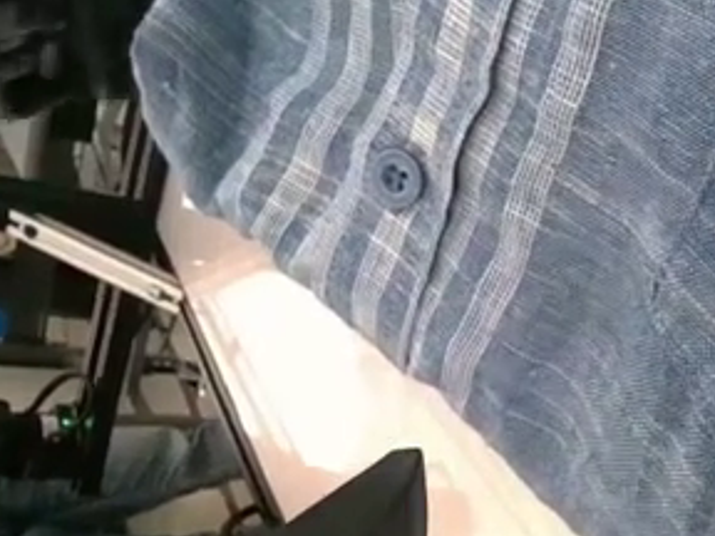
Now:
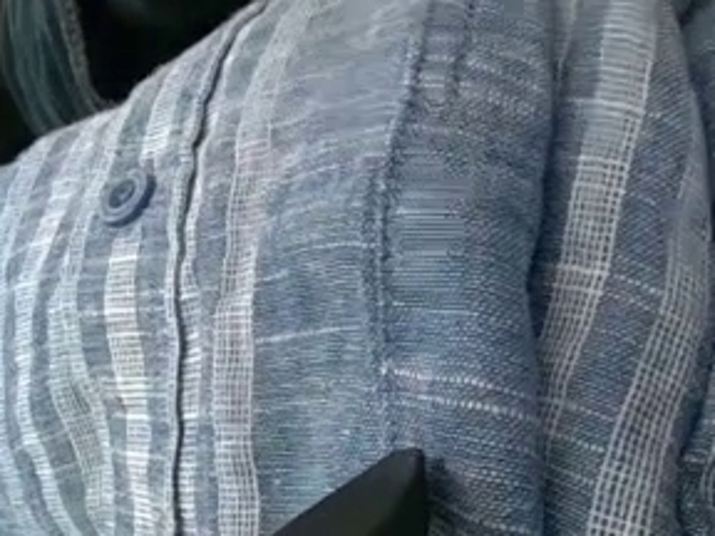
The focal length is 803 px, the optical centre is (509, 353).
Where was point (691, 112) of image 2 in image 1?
out of view
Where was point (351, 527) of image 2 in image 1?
on the gripper
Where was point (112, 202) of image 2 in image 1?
out of view
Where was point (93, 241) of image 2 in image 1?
out of view
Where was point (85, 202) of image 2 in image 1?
out of view
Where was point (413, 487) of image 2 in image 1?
on the gripper
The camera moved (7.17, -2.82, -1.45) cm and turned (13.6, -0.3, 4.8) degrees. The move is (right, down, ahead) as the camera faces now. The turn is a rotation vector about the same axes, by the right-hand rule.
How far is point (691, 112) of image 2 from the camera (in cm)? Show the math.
Same point in image 1: out of view, so can't triangulate
Depth ≈ 12.0 cm
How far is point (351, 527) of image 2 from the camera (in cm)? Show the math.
Same point in image 1: it moves with the camera, so can't triangulate
Depth ≈ 7.8 cm
